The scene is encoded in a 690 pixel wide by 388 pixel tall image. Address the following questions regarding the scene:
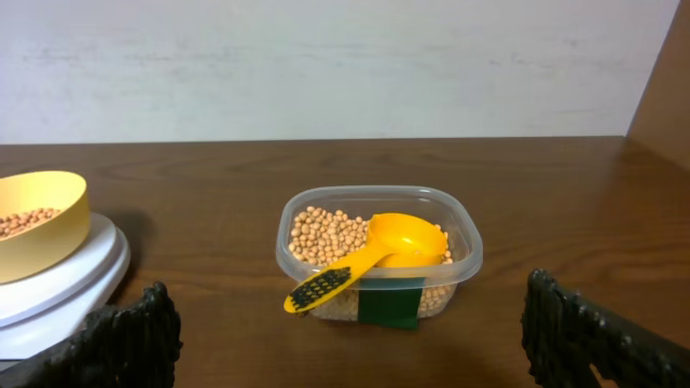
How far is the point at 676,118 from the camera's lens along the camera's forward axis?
0.56 meters

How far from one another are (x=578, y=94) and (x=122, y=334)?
730 millimetres

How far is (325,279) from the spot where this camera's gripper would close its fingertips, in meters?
0.13

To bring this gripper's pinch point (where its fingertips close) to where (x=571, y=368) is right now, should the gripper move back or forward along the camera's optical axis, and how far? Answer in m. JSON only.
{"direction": "back", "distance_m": 0.023}

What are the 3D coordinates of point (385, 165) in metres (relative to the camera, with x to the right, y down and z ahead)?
(0.067, -0.041, 0.536)

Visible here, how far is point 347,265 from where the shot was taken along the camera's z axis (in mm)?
233

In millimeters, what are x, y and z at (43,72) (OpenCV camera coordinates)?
(-460, -185, 535)

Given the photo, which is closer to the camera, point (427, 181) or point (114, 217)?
point (114, 217)

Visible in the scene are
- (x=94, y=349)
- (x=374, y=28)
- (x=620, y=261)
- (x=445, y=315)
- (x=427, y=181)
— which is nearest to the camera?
(x=94, y=349)

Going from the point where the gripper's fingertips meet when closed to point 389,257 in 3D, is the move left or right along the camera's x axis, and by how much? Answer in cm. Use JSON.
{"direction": "right", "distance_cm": 3.5}

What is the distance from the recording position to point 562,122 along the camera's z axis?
2.064ft

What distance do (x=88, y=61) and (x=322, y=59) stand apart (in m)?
0.36

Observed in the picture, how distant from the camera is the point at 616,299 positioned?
0.31m

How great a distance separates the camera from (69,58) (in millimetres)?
526

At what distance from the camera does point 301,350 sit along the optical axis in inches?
10.57

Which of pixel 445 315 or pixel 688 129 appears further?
pixel 688 129

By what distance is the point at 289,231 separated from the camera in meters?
0.29

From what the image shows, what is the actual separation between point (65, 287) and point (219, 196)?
203mm

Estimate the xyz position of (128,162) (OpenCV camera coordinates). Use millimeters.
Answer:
(-330, -47, 539)

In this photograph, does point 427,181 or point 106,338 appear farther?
point 427,181

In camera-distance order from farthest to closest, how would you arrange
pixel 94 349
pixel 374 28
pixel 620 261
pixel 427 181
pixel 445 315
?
pixel 374 28
pixel 427 181
pixel 620 261
pixel 445 315
pixel 94 349

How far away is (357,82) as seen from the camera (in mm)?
572

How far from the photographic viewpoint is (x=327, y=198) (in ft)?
1.07

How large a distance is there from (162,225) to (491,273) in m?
0.36

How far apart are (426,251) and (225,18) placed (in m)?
0.46

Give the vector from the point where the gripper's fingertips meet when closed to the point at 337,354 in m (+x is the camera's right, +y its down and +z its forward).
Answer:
(-0.003, 0.088, 0.171)

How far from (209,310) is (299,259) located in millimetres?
106
